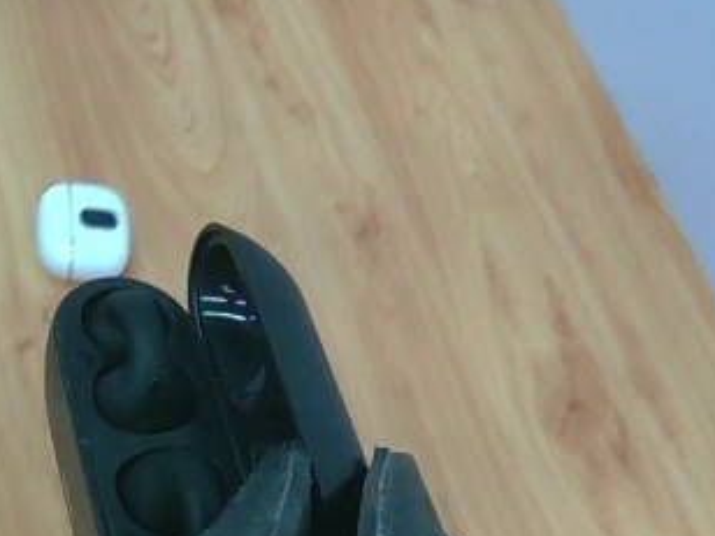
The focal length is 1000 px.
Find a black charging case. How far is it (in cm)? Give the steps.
Location: (193, 386)
Edges: (59, 457), (340, 396)
Size in the image = √((340 - 59)² + (457 - 396)²) = 288 px
Real size ≈ 4.4 cm
Distance from the camera = focal length · real size / size in the image = 1000 · 4.4 / 288 = 15.3 cm
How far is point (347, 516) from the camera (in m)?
0.111
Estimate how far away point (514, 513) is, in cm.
52.8
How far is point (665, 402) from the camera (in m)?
0.606
